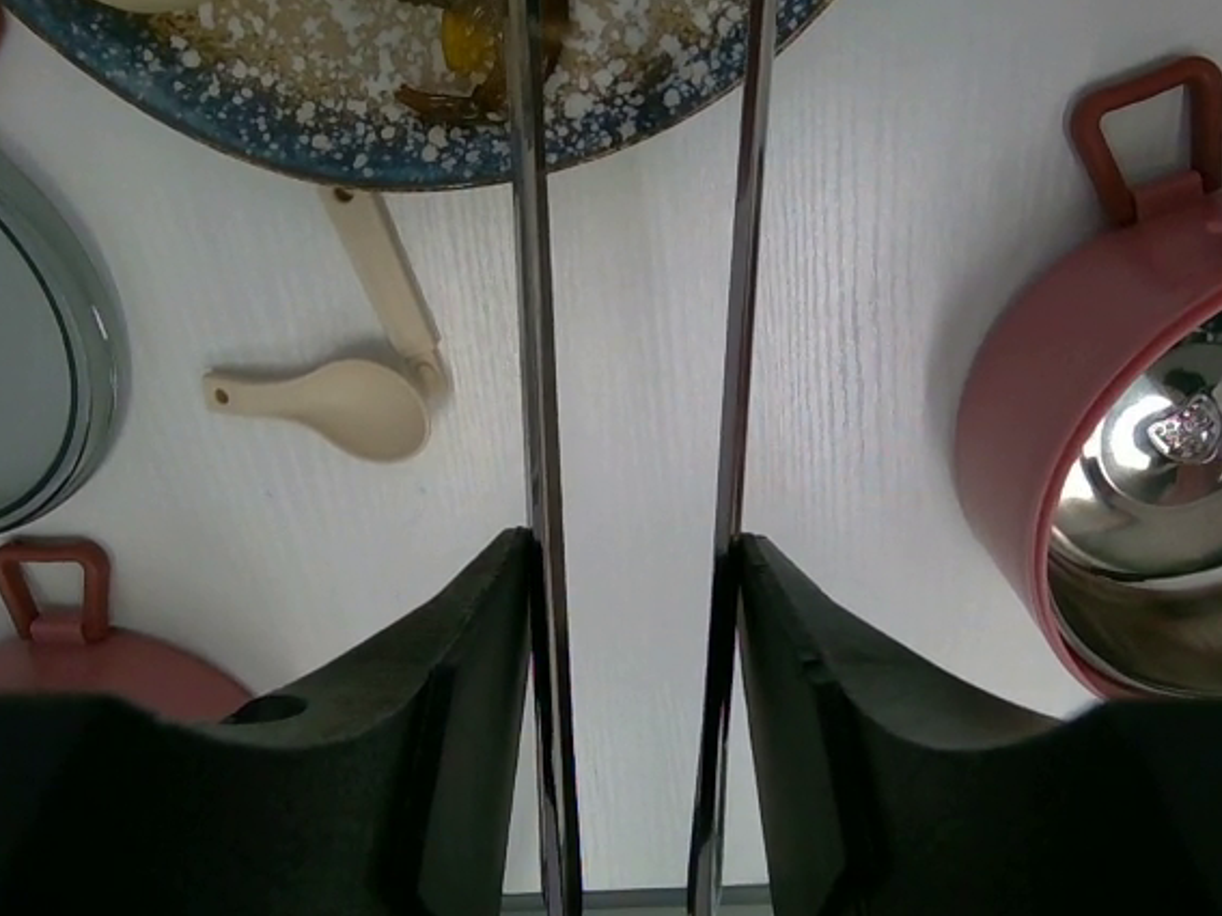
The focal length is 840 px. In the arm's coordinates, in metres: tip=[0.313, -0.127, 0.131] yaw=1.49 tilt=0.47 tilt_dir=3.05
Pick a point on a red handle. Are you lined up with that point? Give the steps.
Red handle: at (9, 563)
Spot straight below the gripper: (644, 357)
Gap right in the picture ≈ -0.220 m
Gap up in the picture ≈ -0.078 m
Picture right, in the arm's axes = (cos(yaw), sin(yaw)) = (cos(1.49), sin(1.49)) = (0.081, 0.997)
Picture up, in the arm's axes = (-sin(yaw), cos(yaw)) = (-0.997, 0.081)
Move = gap right × picture right + gap up × picture up = -0.220 × (0.081, 0.997) + (-0.078) × (-0.997, 0.081) = (0.060, -0.226) m
New position = tip + move = (0.313, -0.127) + (0.060, -0.226) = (0.373, -0.353) m
Distance to move = √(0.060² + (-0.226)²) = 0.234 m
Lined up (within 0.02 m)? 0.234 ≥ 0.02, so no
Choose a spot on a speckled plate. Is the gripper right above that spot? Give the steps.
Speckled plate: at (283, 74)
Spot straight below the gripper: (644, 357)
Gap right in the picture ≈ -0.096 m
Gap up in the picture ≈ 0.080 m
Picture right, in the arm's axes = (cos(yaw), sin(yaw)) = (cos(1.49), sin(1.49)) = (0.081, 0.997)
Picture up, in the arm's axes = (-sin(yaw), cos(yaw)) = (-0.997, 0.081)
Move = gap right × picture right + gap up × picture up = -0.096 × (0.081, 0.997) + 0.080 × (-0.997, 0.081) = (-0.088, -0.089) m
New position = tip + move = (0.313, -0.127) + (-0.088, -0.089) = (0.225, -0.216) m
Distance to move = √((-0.088)² + (-0.089)²) = 0.125 m
Lined up (within 0.02 m)? 0.125 ≥ 0.02, so no
